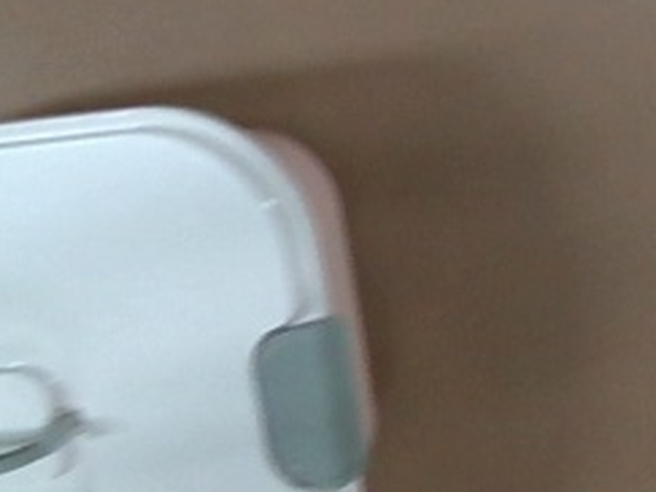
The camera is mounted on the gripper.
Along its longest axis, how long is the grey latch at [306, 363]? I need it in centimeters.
6.5
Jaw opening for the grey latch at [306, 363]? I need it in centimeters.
3.7
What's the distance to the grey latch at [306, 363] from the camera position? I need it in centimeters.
39.4
